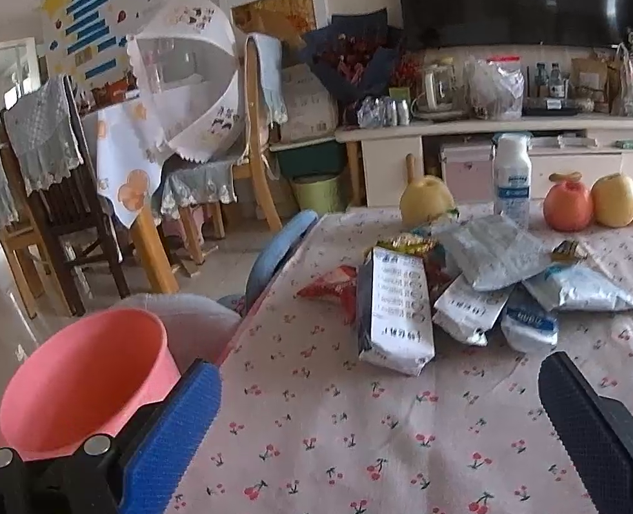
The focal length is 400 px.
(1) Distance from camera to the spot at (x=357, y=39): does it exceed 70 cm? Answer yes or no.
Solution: Yes
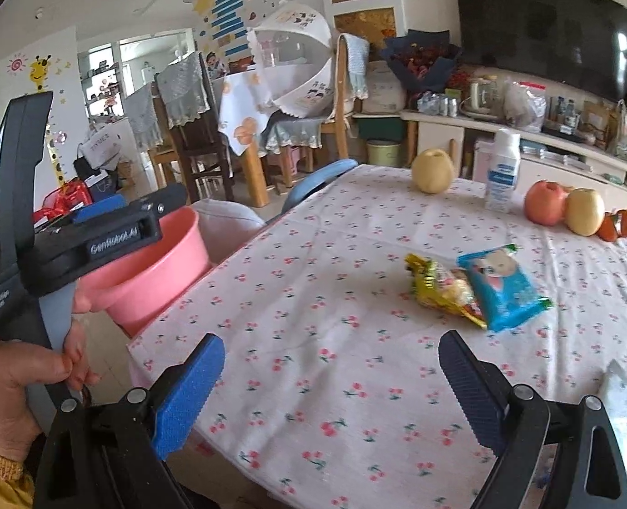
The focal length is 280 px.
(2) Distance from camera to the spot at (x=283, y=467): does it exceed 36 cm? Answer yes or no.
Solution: No
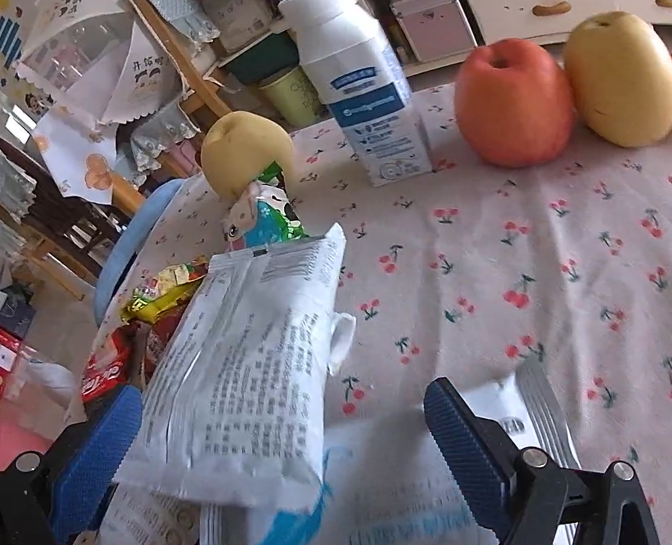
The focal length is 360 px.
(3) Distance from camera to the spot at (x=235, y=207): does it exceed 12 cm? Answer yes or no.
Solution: Yes
